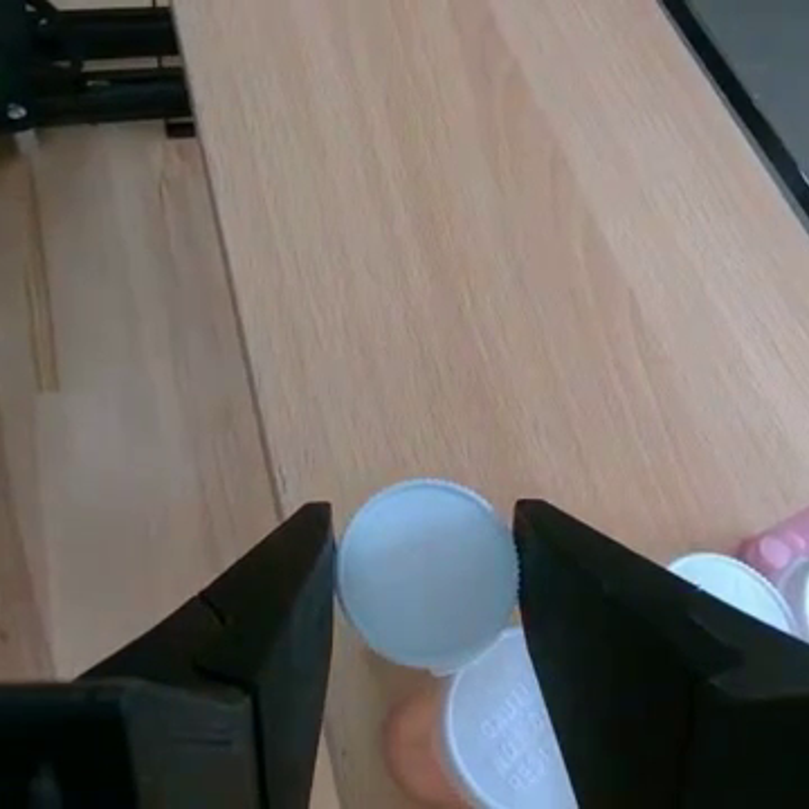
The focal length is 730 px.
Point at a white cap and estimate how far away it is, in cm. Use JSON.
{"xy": [428, 569], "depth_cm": 10.8}
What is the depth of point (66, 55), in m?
0.411
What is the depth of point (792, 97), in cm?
194.5
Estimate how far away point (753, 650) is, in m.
0.062
